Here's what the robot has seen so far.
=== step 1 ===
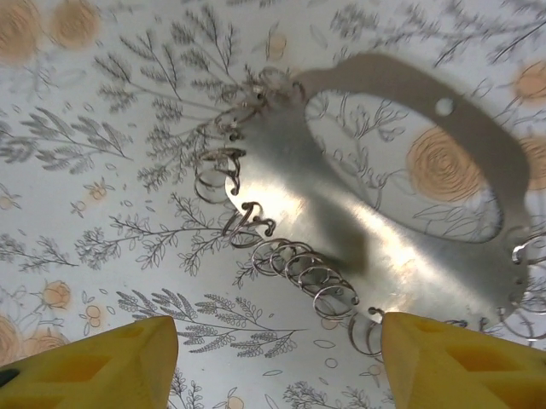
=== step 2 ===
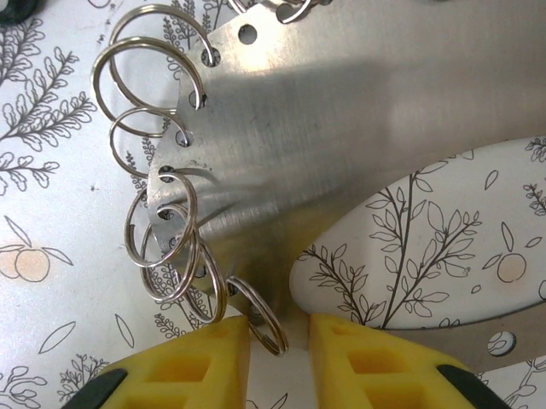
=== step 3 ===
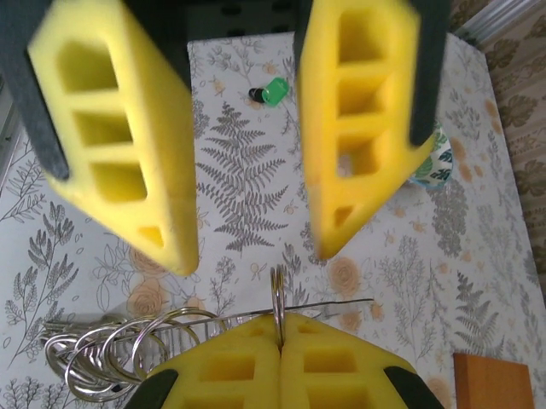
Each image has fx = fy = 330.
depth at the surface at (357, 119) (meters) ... 0.071
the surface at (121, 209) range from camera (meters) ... 0.075
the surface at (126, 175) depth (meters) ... 0.080
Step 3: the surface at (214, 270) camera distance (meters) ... 0.293
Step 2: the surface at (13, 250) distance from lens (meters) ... 0.085
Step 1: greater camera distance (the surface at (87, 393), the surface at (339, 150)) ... surface at (339, 150)
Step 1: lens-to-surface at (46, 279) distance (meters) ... 0.202
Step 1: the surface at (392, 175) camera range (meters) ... 0.171
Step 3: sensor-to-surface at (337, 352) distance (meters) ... 0.071
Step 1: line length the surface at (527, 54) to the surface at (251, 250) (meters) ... 0.169
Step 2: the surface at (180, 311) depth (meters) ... 0.092
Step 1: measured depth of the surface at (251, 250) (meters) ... 0.183
